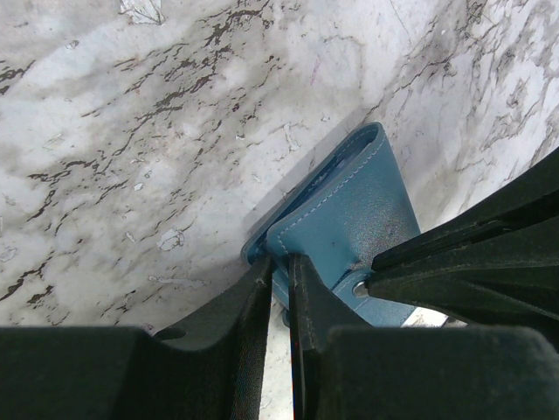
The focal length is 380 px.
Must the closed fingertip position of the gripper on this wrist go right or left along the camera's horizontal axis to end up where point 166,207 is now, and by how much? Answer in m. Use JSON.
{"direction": "left", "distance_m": 0.037}

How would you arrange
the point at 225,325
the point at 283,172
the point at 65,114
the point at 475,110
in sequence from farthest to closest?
the point at 475,110
the point at 283,172
the point at 65,114
the point at 225,325

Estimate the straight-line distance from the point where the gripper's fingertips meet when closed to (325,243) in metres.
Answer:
0.019

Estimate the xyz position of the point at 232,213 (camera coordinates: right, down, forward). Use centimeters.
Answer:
(-1.7, 0.1, 14.0)

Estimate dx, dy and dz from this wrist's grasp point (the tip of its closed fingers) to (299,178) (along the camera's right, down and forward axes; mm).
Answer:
(8, -33, 6)

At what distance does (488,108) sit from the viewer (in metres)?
0.241

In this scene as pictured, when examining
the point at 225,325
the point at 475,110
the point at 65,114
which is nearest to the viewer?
the point at 225,325

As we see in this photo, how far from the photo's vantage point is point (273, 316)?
167mm

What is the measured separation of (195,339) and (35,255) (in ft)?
0.203

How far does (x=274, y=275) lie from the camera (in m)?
0.149

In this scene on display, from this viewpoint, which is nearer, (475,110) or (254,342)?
(254,342)

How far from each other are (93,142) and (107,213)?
21 millimetres

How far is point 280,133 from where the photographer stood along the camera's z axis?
143 millimetres

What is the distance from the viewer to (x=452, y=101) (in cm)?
21.2

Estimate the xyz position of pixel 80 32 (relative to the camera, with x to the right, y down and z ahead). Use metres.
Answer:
(-0.050, -0.044, 0.097)

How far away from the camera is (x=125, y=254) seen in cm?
11.9

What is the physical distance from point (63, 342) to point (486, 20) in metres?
0.255

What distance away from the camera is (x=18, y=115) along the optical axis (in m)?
0.094

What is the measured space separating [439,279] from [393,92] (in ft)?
0.297

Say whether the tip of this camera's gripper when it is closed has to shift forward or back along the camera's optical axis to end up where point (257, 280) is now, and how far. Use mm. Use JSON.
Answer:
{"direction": "back", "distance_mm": 38}

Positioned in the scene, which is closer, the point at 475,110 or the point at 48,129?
the point at 48,129

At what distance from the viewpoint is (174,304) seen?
0.442 feet

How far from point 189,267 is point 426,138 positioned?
0.146m

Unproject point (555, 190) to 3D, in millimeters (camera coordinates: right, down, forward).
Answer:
(88, -6, 115)

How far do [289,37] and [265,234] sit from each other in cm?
7.3

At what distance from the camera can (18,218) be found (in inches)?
3.92
